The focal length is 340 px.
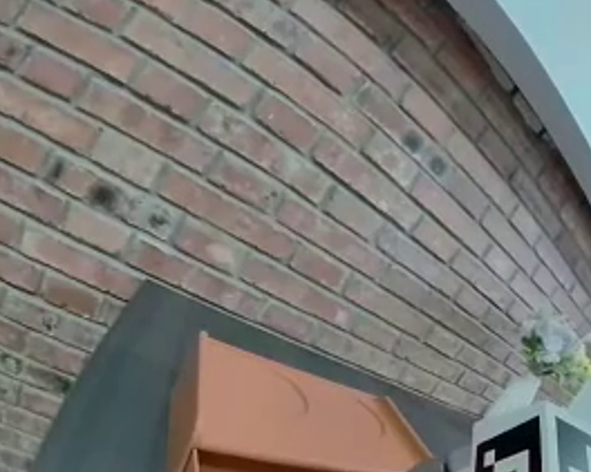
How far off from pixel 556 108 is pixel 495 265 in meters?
0.367

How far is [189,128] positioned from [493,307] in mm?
738

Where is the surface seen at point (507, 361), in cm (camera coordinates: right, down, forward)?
(58.1, 32.3, 77.2)

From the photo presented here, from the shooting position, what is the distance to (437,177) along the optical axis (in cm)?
65.0

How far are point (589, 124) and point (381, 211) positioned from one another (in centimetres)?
45.4

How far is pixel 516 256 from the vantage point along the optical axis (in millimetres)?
714

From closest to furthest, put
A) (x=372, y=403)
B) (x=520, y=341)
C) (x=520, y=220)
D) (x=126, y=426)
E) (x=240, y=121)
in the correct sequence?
(x=126, y=426) < (x=372, y=403) < (x=240, y=121) < (x=520, y=220) < (x=520, y=341)

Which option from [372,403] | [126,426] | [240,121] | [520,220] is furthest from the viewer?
[520,220]

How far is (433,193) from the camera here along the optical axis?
653 mm

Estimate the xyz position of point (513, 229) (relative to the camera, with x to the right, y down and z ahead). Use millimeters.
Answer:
(491, -46, 699)

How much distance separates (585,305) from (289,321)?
914mm

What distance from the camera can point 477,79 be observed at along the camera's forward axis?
0.625m

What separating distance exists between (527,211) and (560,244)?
17.3 centimetres

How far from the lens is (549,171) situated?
689 mm

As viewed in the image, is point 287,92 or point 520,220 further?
point 520,220

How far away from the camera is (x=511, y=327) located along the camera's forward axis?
2.469 feet

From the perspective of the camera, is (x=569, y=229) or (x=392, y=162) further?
(x=569, y=229)

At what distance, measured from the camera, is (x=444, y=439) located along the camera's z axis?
1.729 ft

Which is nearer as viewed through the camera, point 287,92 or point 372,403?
point 372,403

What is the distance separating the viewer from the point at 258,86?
57.7 cm

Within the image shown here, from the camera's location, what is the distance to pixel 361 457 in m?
0.251

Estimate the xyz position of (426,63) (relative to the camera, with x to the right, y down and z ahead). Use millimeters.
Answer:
(212, -329, 608)

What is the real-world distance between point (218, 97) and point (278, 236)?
0.240 meters
